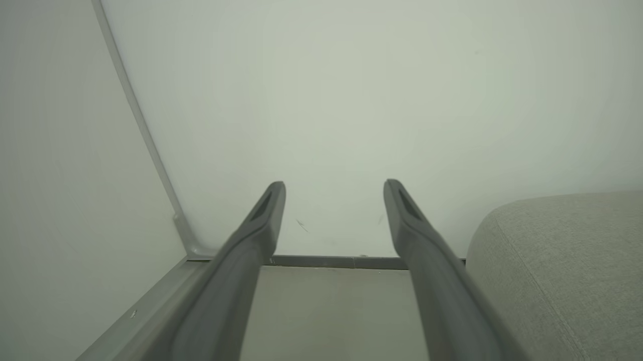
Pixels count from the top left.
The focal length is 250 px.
Query: What distance is the spot at (334, 148) from the camera at? Roughly is fine. Spell it out.
Result: Twenty-eight inches
Query: How far away from the viewer does the spot at (261, 140) sit? Roughly is fine. Spell it out.
Result: Thirty inches
Query: distance camera the spot at (451, 261)
Roughly is fine. Spell it out.
Result: Three inches
Query: Is it more than 16 inches from the camera to the spot at (313, 62)?
Result: Yes
Query: Please tell me the depth of the spot at (144, 217) as seen from the camera. Roughly is fine. Spell it out.
Result: Thirty-three inches
